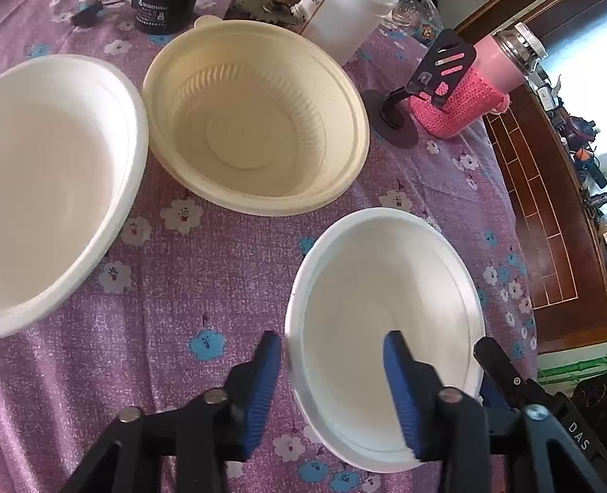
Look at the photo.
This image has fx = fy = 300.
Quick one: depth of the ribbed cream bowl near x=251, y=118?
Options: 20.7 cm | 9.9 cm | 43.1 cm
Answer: 20.7 cm
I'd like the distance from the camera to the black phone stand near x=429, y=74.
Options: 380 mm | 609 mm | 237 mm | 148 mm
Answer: 237 mm
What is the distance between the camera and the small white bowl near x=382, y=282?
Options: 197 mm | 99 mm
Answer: 197 mm
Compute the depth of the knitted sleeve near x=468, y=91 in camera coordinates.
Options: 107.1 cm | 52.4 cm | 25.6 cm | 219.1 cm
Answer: 25.6 cm
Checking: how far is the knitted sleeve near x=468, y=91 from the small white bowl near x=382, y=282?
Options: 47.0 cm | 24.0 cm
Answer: 24.0 cm
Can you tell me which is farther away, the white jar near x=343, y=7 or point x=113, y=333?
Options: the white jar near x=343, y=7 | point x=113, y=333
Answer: the white jar near x=343, y=7
